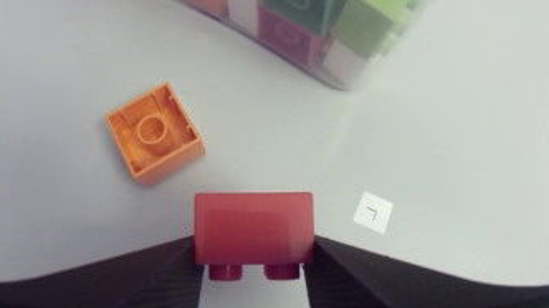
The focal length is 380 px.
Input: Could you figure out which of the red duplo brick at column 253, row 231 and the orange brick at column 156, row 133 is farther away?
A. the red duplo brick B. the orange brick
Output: B.
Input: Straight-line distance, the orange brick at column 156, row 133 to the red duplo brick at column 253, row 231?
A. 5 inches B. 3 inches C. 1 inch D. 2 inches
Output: B.
